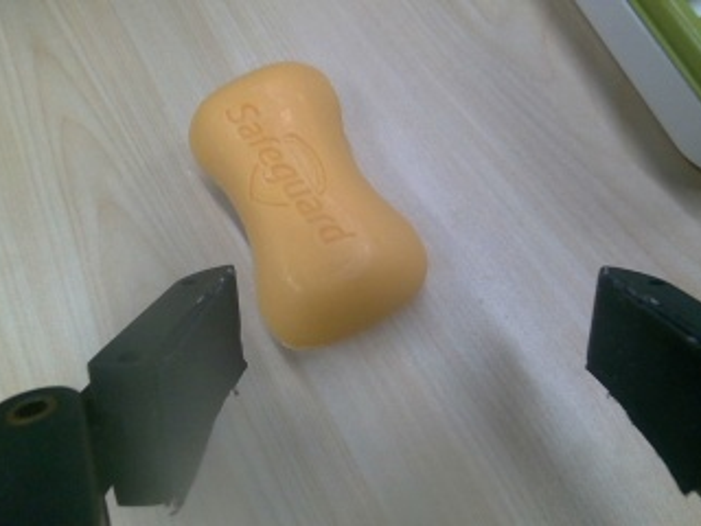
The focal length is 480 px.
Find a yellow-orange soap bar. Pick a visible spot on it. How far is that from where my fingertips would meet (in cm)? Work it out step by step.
Where the fingertips would meet: pixel (411, 290), depth ≈ 11.2 cm
Yellow-orange soap bar: pixel (338, 246), depth ≈ 12.8 cm
Ahead = object depth - fingertip depth = 12.8 - 11.2 = 1.6 cm
Right of the fingertips ≈ -1.8 cm
Down from the fingertips ≈ -1.1 cm
Total distance = √(ahead² + right² + down²) = √(1.6² + (-1.8)² + (-1.1)²) = 2.6 cm
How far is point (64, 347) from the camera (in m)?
0.162
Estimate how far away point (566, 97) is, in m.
0.168
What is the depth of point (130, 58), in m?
0.194
